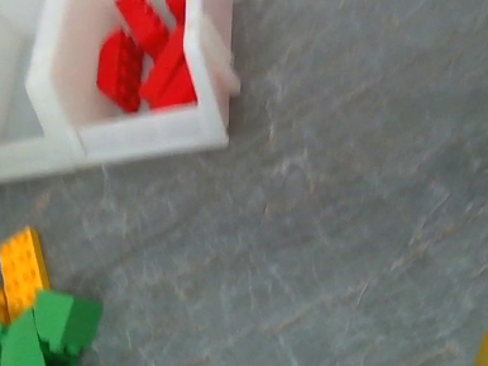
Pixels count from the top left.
Question: In image coordinates where y increases downward, which object has the smaller y value: the red studded plastic brick near 149,31 or the green brick near 67,321?
Answer: the red studded plastic brick

Question: If the image were flipped left-to-right, on which side of the green brick near 67,321 would the red studded plastic brick near 149,31 be, left or right?
Answer: left

Question: If a box is put right beside the green brick near 67,321 on its left-hand side in the picture, is it horizontally closer to the red studded plastic brick near 149,31 than the green brick near 67,321 is?
Answer: no

